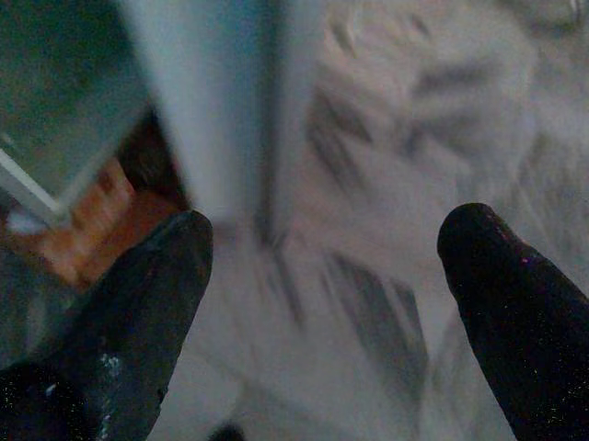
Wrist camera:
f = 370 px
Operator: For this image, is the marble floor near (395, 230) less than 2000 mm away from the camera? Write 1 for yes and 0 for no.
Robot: 1
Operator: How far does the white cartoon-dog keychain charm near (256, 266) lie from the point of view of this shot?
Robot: white cartoon-dog keychain charm not found
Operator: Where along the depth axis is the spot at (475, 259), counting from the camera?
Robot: 84 mm
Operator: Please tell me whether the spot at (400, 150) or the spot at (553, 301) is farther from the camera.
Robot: the spot at (400, 150)
